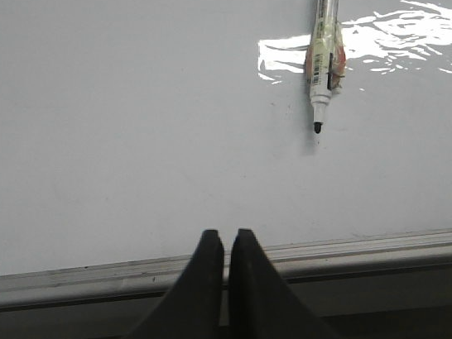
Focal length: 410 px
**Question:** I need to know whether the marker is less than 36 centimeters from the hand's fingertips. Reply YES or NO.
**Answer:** YES

